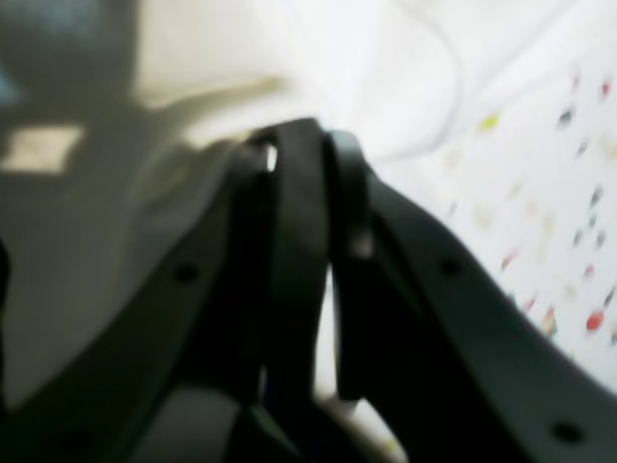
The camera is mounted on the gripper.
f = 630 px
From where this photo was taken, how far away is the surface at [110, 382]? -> 6.6 cm
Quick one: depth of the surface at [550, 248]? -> 26.9 cm
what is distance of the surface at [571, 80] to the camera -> 24.1 cm
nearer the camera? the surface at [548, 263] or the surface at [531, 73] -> the surface at [531, 73]
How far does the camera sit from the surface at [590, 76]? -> 24.6 cm
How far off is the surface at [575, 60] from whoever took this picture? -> 23.8 cm
